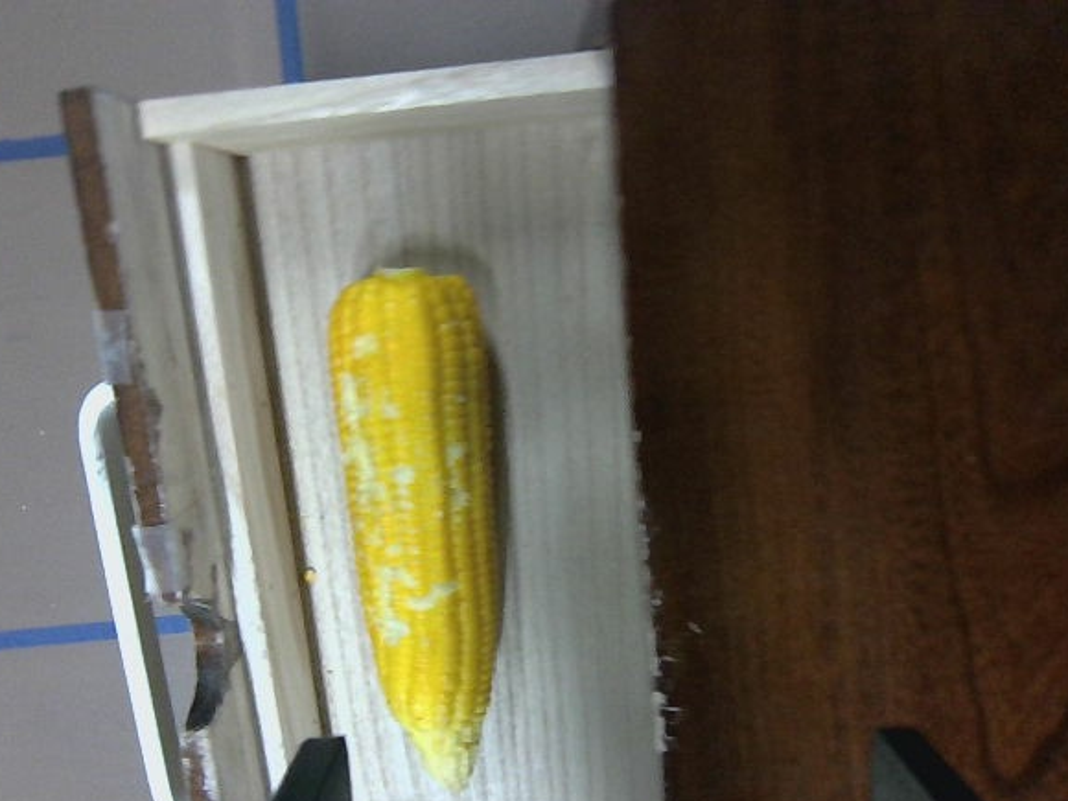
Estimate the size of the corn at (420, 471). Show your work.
True span ~ 18.5 cm
Edges: (398, 271), (456, 790)
Span in pixels = sqrt((456 - 398)**2 + (790 - 271)**2) = 522 px
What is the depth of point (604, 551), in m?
0.321
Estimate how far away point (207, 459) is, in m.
0.269
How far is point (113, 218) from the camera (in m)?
0.226
